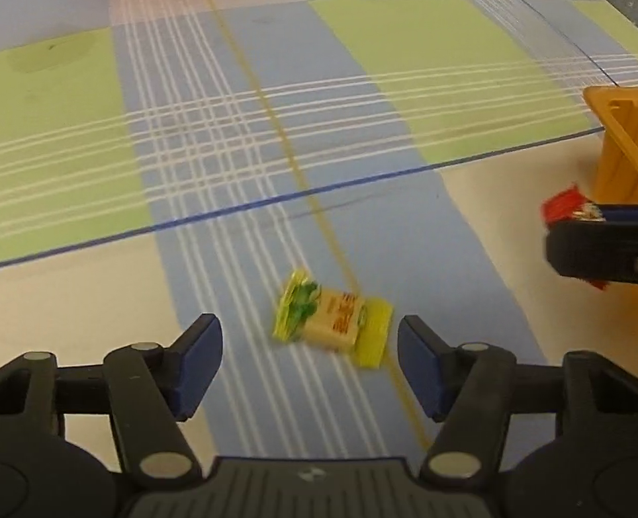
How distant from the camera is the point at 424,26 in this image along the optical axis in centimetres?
34.1

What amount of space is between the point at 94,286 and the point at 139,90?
5.01 inches

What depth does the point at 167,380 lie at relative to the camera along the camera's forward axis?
0.330 ft

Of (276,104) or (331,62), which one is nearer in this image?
(276,104)

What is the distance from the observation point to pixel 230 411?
0.18 metres

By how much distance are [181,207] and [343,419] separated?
12.1 cm

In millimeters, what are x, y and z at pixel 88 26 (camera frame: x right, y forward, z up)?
(-163, 292, 160)

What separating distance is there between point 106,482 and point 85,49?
30.3 centimetres

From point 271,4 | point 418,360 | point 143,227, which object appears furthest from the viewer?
point 271,4

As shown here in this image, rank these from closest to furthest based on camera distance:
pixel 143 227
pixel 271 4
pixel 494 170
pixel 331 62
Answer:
pixel 143 227 → pixel 494 170 → pixel 331 62 → pixel 271 4

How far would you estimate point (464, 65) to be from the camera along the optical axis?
320 millimetres

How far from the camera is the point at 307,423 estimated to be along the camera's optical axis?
0.596ft

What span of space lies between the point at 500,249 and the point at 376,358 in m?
0.09

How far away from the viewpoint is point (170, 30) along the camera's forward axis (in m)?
0.30

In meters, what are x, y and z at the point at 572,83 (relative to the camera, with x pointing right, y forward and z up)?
(0.199, 0.332, 0.132)

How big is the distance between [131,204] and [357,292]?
0.11 m

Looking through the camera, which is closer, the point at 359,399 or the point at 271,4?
the point at 359,399

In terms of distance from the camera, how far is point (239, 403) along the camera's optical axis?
0.18 metres

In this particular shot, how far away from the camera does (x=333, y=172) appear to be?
24.9cm

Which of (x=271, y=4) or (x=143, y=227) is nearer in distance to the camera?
(x=143, y=227)

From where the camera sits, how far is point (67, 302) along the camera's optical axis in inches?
7.52

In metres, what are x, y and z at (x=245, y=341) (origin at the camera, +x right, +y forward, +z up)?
(-0.029, 0.196, -0.034)

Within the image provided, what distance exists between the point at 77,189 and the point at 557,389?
0.725 ft
